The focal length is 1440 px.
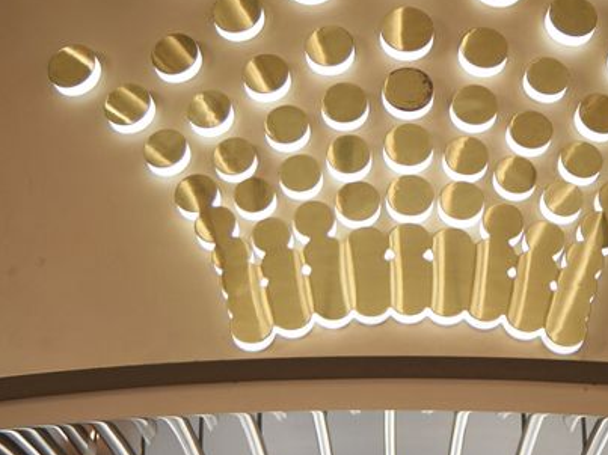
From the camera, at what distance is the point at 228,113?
4.32m

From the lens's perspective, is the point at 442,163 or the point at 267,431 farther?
the point at 267,431

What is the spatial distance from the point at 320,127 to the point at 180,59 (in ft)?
1.52

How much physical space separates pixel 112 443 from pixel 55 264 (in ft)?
2.95

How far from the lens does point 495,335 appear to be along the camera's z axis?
415 cm

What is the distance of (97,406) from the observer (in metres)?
4.32

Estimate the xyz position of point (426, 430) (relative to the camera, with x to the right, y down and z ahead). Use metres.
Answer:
(0.53, 0.88, 6.21)

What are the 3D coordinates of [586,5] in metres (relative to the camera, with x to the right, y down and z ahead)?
(0.84, -0.66, 4.22)

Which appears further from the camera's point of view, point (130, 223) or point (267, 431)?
point (267, 431)

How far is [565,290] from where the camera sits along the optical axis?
4130mm

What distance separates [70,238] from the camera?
14.2ft

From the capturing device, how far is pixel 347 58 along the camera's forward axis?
428 cm

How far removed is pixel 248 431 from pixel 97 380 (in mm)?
836

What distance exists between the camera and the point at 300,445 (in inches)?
246

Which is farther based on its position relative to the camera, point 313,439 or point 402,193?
point 313,439

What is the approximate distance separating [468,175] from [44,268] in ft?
4.21

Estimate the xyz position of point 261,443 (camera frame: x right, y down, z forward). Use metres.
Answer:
(-0.15, 0.75, 5.05)

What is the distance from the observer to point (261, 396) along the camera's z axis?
14.0 ft

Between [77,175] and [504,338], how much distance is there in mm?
1366

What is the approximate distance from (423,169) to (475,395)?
2.24 feet

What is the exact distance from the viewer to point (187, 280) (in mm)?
4280
